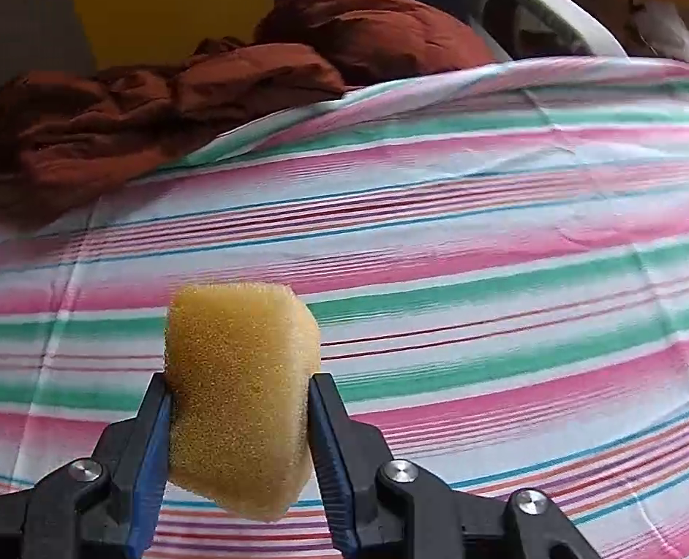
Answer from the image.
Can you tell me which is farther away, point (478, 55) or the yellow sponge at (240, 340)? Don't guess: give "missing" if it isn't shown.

Point (478, 55).

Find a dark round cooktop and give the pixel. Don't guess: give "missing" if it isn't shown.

missing

